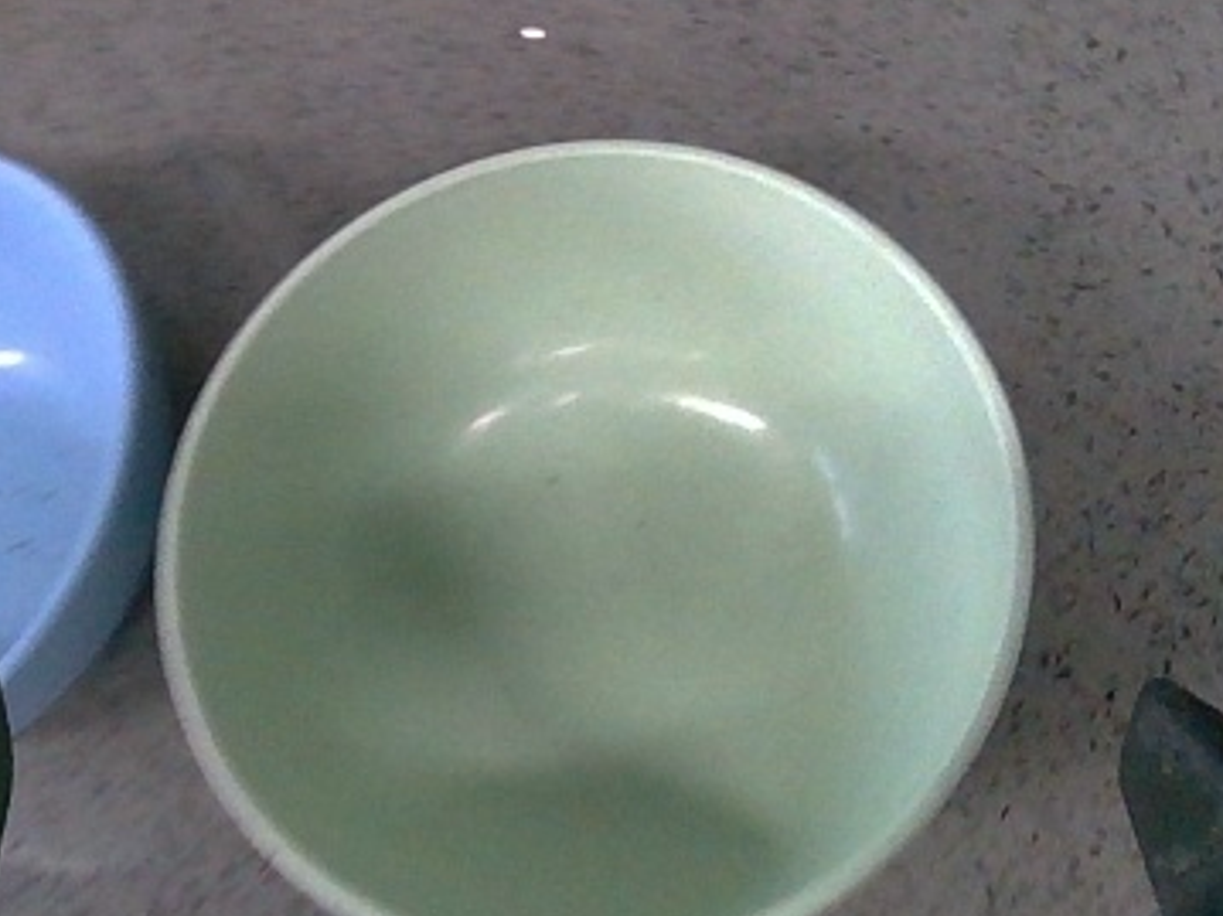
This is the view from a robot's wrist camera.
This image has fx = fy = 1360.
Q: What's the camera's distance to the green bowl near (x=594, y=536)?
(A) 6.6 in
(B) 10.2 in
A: B
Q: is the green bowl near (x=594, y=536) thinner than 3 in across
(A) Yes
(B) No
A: B
